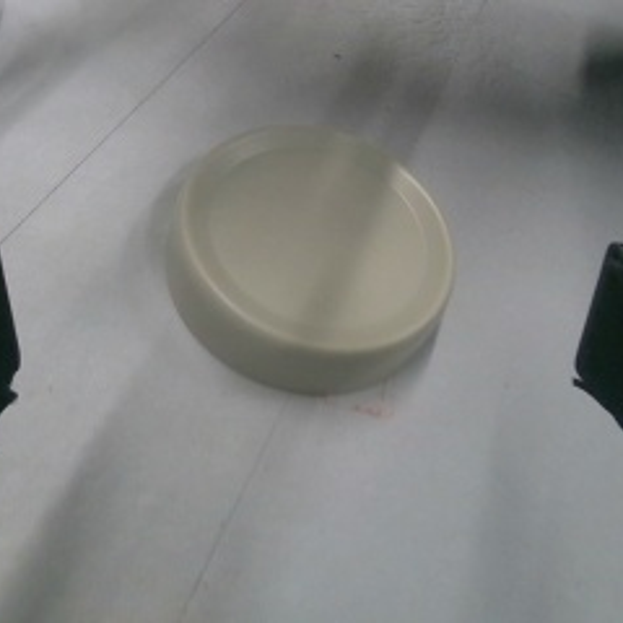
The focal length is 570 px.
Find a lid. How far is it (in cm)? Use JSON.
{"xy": [310, 255], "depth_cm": 15.5}
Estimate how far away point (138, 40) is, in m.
0.216
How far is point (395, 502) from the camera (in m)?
0.145
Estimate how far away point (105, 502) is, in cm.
13.1
